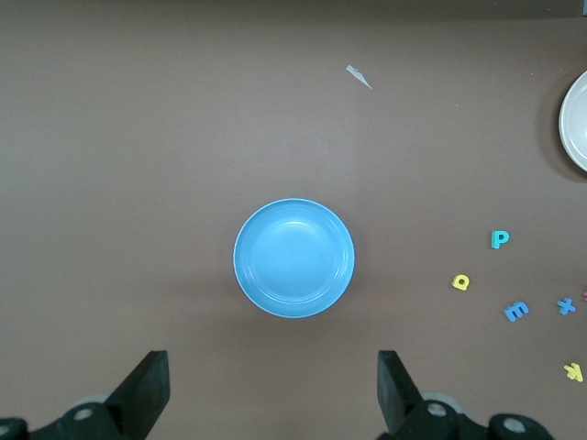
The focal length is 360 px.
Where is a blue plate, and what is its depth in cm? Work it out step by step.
Location: (293, 258)
Edges: (233, 258), (354, 258)
Apparent span = 354 - 233 = 121 px
Real span: about 19.7 cm
Depth = focal length * real span / apparent span = 360 * 19.7 / 121 = 58.6 cm
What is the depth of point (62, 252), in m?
0.595
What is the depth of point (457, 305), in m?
0.617
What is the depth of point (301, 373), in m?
0.618
